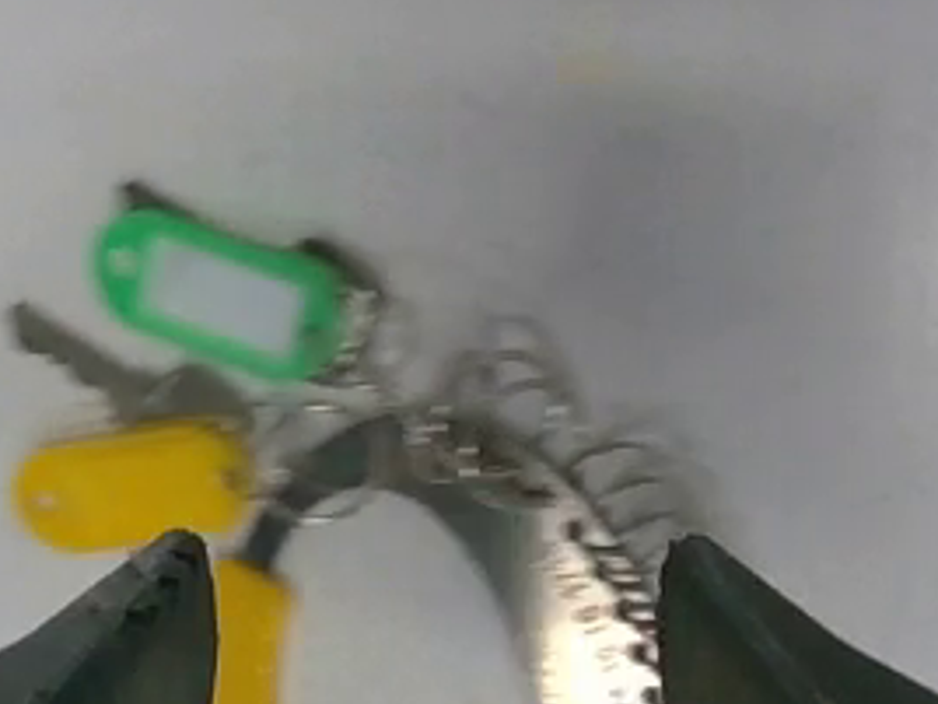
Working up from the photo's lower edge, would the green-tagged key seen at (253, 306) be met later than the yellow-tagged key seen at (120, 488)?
Yes

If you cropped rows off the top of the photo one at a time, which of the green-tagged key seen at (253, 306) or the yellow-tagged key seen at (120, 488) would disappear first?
The green-tagged key

